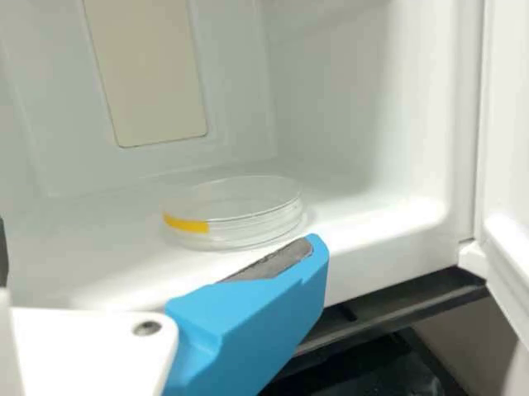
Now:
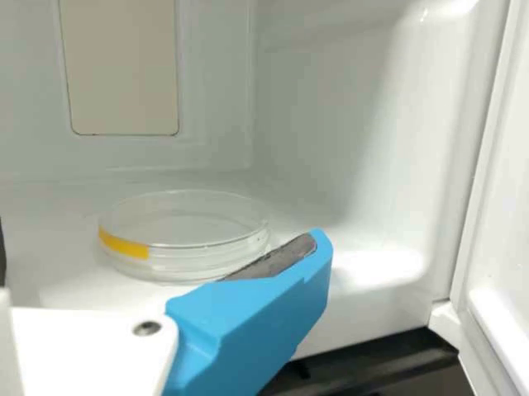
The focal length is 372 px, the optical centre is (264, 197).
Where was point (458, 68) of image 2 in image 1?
[450, 32]
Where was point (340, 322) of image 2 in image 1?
[375, 267]
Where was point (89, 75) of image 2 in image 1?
[125, 93]
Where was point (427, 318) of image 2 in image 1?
[456, 258]
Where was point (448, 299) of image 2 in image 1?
[473, 237]
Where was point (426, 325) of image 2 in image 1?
[455, 265]
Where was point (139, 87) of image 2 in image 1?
[169, 97]
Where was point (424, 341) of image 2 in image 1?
[455, 278]
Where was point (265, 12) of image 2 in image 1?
[273, 9]
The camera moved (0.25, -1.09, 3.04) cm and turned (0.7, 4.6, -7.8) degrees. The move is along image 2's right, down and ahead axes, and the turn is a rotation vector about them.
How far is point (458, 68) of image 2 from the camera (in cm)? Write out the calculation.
In image 1: (450, 32)
Lens distortion: small
With the camera's turn undone = (450, 32) rotated by (-0.7, -4.6, 7.8) degrees = (432, 67)
Parallax in x = 432 - 458 = -26 px
Pixels from centre = 432 - 264 = 168 px
Depth = (focal length * move right - pixels from centre * move ahead) / parallax = (372 * 0.25 - 168 * 3.04) / (-26) = (93 - 510.72) / (-26) = -417.72 / (-26) = 16.1 cm
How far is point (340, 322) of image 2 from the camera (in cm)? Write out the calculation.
In image 1: (375, 267)
Lens distortion: small
With the camera's turn undone = (375, 267) rotated by (-0.7, -4.6, 7.8) degrees = (333, 282)
Parallax in y = 282 - 322 = -40 px
Pixels from centre = 282 - 197 = 85 px
Depth = (focal length * move down - pixels from centre * move ahead) / parallax = (372 * (-1.09) - 85 * 3.04) / (-40) = (-405.48 - 258.4) / (-40) = -663.88 / (-40) = 16.6 cm
